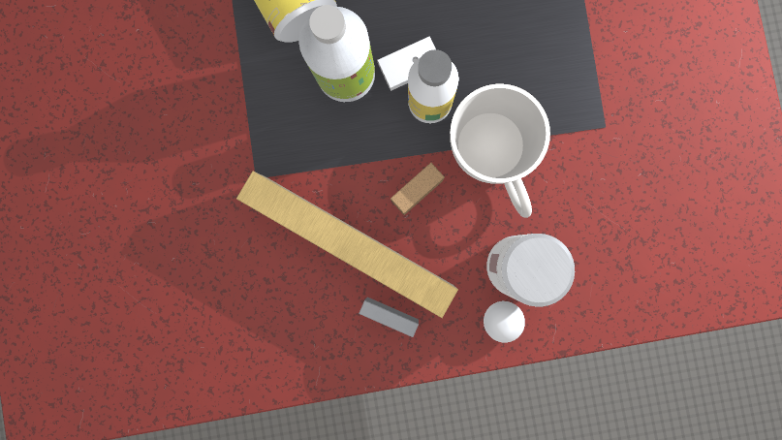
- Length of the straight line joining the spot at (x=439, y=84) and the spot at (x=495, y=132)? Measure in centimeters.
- 15 centimeters
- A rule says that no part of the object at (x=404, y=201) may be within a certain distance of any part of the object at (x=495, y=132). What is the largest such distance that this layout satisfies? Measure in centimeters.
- 2 centimeters
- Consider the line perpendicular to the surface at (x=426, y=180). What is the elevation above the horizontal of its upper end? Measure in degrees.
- 90°
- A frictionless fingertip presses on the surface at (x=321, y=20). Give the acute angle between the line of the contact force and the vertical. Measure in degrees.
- 0°
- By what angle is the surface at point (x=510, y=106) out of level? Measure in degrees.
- 82°
